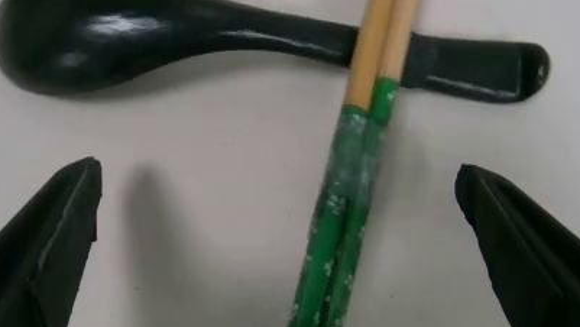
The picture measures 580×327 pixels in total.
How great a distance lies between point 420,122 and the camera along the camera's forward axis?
14.4 cm

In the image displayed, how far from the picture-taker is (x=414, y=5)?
137 mm

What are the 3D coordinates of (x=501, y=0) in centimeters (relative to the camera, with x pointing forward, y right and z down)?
(14.8, 6.3, -4.8)

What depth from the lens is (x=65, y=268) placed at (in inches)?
3.55

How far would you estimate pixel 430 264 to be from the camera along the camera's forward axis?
0.141 metres

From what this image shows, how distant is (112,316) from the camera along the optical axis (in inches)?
5.41

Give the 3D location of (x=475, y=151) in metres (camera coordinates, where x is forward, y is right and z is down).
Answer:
(0.144, 0.054, -0.003)

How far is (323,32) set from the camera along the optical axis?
13.3 cm

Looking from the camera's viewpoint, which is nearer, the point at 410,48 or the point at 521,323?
the point at 521,323

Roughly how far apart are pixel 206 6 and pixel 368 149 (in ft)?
0.191

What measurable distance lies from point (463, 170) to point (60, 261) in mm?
97

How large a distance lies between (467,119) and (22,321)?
0.416 feet

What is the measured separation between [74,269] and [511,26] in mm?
138

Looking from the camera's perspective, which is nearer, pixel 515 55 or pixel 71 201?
pixel 71 201

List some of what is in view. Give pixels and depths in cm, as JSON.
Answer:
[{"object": "spoon", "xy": [235, 41], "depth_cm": 13.0}]

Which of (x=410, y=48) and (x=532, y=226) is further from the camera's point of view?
(x=410, y=48)

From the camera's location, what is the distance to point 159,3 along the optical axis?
4.94 inches

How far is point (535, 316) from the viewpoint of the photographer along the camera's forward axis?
0.089 meters
